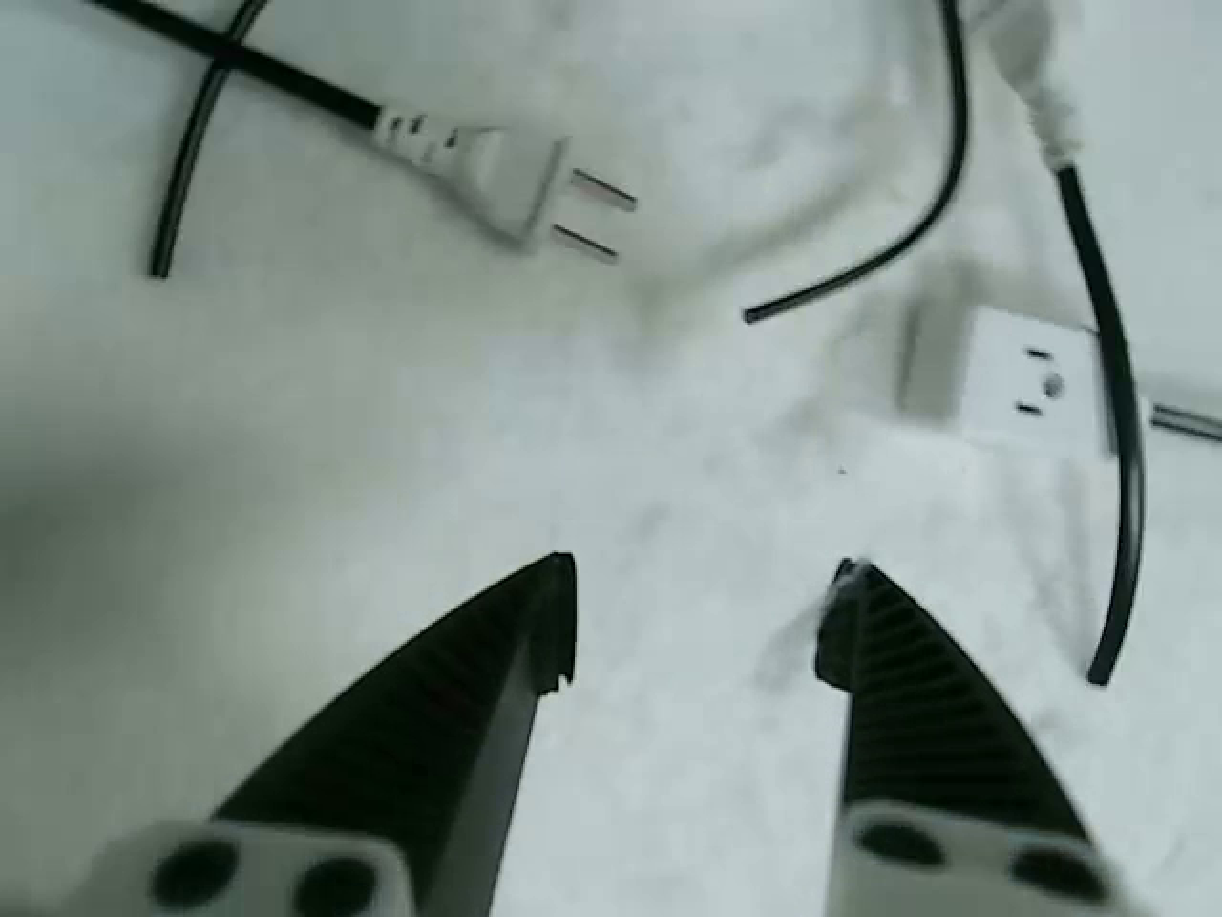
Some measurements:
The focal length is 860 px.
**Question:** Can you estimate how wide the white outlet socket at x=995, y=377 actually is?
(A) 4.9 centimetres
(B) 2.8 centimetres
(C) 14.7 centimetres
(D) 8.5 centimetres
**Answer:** (B) 2.8 centimetres

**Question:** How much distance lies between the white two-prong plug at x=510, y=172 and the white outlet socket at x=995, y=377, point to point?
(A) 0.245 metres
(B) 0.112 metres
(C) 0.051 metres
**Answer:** (B) 0.112 metres

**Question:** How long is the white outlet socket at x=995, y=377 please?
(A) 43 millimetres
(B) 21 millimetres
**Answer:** (A) 43 millimetres

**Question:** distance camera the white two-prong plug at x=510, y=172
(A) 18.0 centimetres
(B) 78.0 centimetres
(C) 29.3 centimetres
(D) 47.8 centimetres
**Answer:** (A) 18.0 centimetres

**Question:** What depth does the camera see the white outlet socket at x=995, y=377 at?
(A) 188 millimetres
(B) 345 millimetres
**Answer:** (A) 188 millimetres

